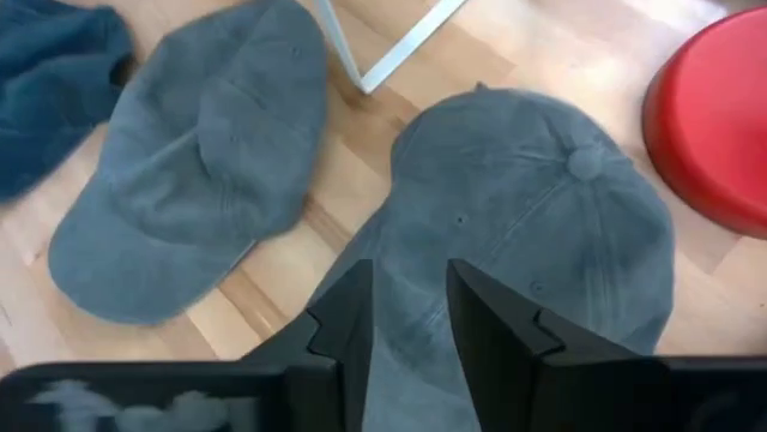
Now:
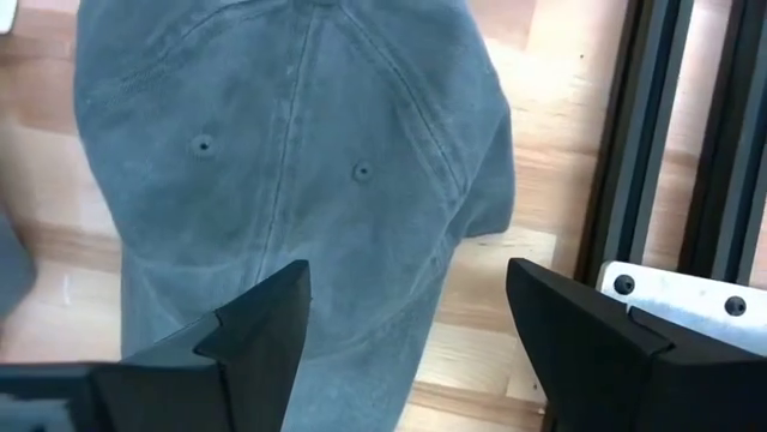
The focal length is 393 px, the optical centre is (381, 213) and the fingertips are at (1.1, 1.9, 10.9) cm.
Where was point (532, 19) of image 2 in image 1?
[724, 257]
